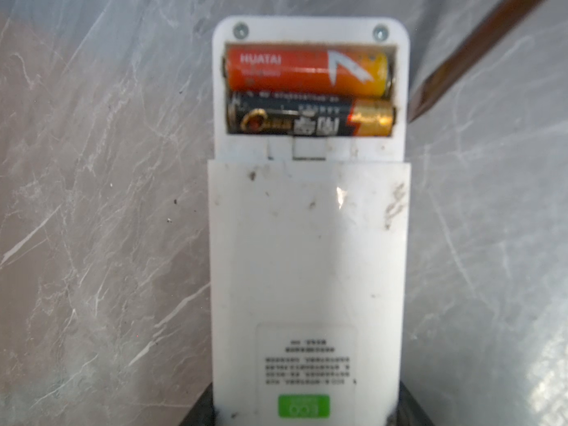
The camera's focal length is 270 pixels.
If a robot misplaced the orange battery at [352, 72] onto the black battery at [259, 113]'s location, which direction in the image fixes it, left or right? Right
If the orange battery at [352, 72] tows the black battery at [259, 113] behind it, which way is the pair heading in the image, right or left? Right
